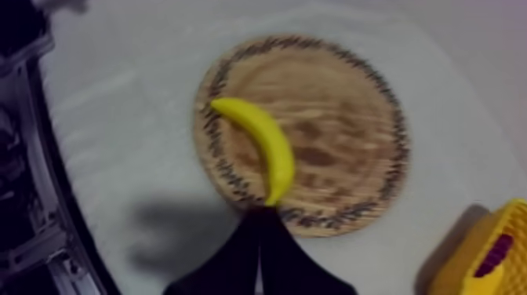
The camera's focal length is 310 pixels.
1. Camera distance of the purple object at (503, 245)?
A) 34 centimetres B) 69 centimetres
A
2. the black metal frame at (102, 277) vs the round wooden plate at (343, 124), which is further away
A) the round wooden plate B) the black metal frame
A
